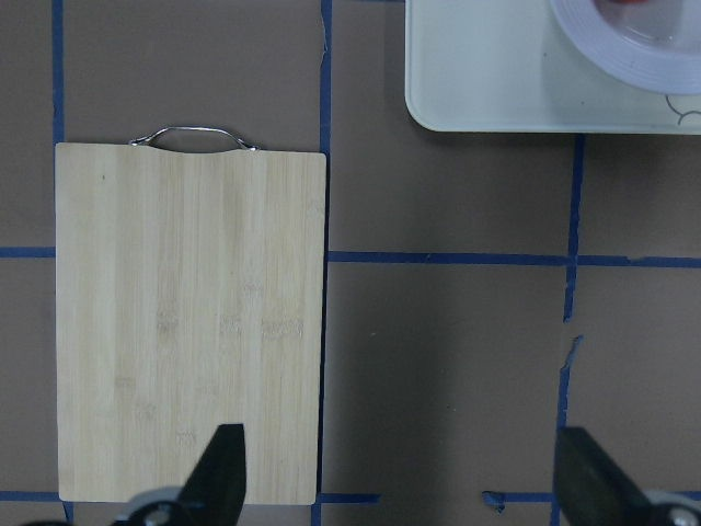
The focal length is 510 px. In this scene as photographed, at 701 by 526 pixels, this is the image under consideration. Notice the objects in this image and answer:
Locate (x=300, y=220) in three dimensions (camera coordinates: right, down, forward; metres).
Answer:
(-0.048, -0.041, 0.467)

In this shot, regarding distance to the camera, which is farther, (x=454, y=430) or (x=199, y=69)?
(x=454, y=430)

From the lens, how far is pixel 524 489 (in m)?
0.505

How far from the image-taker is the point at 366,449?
497 millimetres

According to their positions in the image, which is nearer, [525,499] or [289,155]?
[289,155]

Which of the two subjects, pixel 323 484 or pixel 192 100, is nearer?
pixel 192 100

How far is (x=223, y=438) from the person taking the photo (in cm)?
13.7

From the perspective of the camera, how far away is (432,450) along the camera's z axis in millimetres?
499

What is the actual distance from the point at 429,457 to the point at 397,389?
0.250ft

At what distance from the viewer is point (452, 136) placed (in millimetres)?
475

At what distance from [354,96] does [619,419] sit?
40.5cm

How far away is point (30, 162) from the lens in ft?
1.519

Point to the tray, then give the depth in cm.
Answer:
[482,65], 46.9 cm

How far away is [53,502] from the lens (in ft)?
1.608

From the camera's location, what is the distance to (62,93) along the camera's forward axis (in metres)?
0.459

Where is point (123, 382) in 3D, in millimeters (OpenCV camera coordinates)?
(-214, 110, 472)

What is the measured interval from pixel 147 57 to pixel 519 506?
0.558m

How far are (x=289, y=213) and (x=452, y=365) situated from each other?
0.701 feet
